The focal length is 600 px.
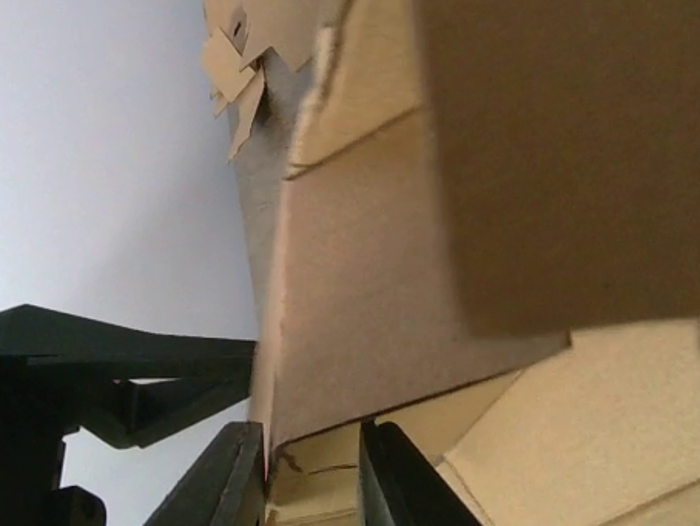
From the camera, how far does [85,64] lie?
67.3 cm

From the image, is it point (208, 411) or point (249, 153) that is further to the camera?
point (249, 153)

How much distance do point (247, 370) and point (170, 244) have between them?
570 millimetres

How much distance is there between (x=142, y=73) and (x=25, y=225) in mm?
225

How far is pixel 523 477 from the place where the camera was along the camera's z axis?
23.8cm

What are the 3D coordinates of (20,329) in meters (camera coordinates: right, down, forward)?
(-0.093, 0.019, 0.164)

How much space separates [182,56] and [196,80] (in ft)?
0.111

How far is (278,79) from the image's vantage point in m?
0.459

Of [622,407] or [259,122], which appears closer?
[622,407]

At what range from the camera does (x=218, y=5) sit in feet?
1.862

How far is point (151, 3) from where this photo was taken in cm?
69.7

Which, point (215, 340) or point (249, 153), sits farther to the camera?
point (249, 153)

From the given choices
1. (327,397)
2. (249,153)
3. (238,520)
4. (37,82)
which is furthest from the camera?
(37,82)

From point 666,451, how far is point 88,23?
0.719m

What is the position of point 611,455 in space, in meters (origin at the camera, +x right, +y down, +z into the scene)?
(0.079, 0.059, 0.192)

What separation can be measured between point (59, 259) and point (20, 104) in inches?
7.23

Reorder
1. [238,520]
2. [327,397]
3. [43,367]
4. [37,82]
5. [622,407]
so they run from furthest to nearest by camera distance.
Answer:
[37,82], [622,407], [43,367], [327,397], [238,520]

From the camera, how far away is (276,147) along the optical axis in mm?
494

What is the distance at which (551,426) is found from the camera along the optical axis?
0.216 meters

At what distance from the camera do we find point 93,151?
67.6 centimetres

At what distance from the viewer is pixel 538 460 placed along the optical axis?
227mm

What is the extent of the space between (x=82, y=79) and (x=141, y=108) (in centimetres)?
7.4

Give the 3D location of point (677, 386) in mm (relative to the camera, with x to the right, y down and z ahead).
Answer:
(85, 32, 164)
